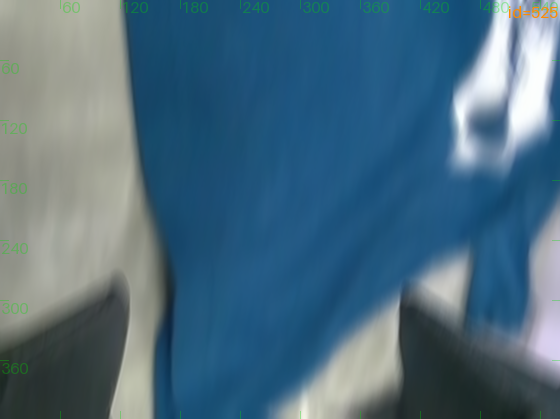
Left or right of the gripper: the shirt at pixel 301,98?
right
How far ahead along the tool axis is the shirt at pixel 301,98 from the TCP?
5.4 inches
